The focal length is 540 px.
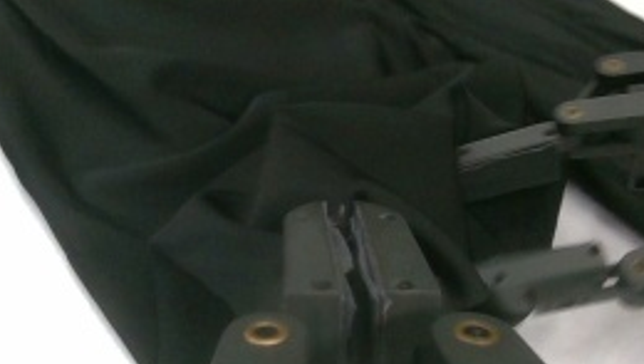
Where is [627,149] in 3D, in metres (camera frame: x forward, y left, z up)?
(0.181, -0.099, 0.010)

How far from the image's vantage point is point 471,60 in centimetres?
27.4

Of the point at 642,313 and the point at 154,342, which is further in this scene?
the point at 642,313

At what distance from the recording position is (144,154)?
171 mm

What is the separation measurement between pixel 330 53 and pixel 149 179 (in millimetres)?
104

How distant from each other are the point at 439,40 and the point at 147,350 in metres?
0.205

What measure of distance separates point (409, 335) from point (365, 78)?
0.170 m

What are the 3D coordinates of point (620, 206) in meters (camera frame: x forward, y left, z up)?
(0.248, -0.133, -0.012)

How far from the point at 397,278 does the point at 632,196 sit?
0.711 feet

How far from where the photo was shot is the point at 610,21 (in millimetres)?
356

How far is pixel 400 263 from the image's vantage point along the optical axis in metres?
0.084

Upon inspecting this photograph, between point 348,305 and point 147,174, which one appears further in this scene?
point 147,174

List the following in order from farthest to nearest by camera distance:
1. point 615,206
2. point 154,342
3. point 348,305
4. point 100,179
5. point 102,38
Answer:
point 615,206 → point 102,38 → point 100,179 → point 154,342 → point 348,305

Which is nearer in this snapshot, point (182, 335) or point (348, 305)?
point (348, 305)

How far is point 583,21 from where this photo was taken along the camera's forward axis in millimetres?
344

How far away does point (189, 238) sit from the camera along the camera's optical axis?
0.139 meters

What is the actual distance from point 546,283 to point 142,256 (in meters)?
0.105

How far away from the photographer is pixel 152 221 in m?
0.159

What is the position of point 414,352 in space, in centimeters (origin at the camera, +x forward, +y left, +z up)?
(7.4, -1.3, -2.4)

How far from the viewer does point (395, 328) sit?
7.5cm

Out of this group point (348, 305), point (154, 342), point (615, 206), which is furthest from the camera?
point (615, 206)

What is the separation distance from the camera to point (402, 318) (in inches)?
2.95

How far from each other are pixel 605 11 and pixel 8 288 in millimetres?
374
